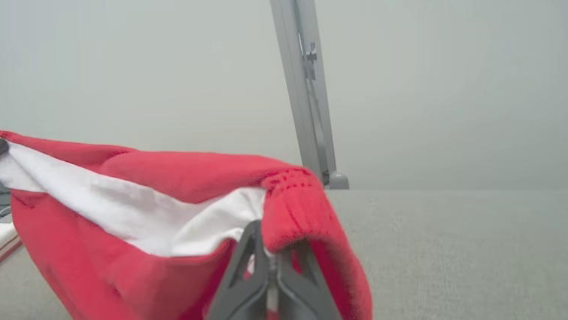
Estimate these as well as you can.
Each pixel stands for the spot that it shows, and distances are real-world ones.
What is the distance between the point at [4, 310] and the point at [501, 166], measured point to point? No need to be exact. Don't use digits.
Seventy-six centimetres.
Please give distance of the point at [412, 184] from the point at [214, 10]. No need to be exact. Don't use digits.
Fifty centimetres.
Of the two, the point at [420, 4] and the point at [48, 166], which is closest to the camera?
The point at [48, 166].
